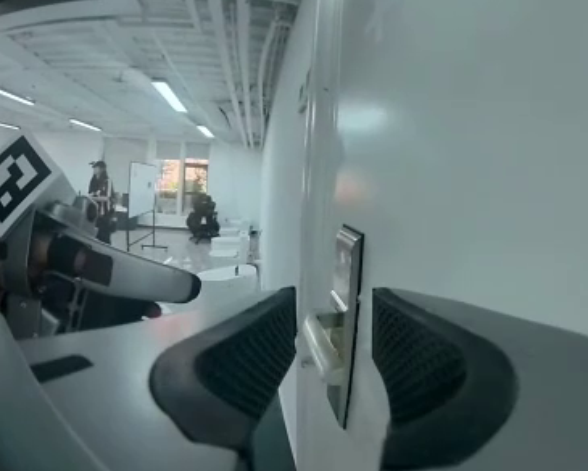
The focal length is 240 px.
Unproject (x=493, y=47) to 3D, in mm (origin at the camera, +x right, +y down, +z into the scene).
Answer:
(121, -108, 88)

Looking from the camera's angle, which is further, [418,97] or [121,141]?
[121,141]

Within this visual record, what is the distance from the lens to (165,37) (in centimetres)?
162.4

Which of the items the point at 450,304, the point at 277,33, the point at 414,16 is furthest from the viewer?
the point at 277,33

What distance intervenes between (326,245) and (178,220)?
177.82 inches

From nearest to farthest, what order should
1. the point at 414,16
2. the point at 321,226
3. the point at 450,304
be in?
the point at 450,304, the point at 414,16, the point at 321,226

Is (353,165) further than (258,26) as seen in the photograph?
No

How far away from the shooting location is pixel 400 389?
8.9 cm

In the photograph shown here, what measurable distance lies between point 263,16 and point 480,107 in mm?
1850

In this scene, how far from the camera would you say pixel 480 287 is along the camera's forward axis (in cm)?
12.9

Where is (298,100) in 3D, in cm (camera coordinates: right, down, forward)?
(0.8, -45.4, 74.2)

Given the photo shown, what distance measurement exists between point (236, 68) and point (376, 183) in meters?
2.270

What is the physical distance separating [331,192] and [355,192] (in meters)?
0.101

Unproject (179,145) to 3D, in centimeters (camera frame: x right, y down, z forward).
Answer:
(-208.9, -150.3, 399.7)

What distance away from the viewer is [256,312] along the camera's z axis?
91 mm

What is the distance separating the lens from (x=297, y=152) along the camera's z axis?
78.2cm

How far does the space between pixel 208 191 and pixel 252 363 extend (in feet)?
15.132

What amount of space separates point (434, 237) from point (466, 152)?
2.76 inches

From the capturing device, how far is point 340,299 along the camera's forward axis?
0.342 m

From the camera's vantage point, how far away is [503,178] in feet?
0.345

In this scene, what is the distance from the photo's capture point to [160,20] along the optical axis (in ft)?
4.009

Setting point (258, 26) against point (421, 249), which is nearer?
point (421, 249)

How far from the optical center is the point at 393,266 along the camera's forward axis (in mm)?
232
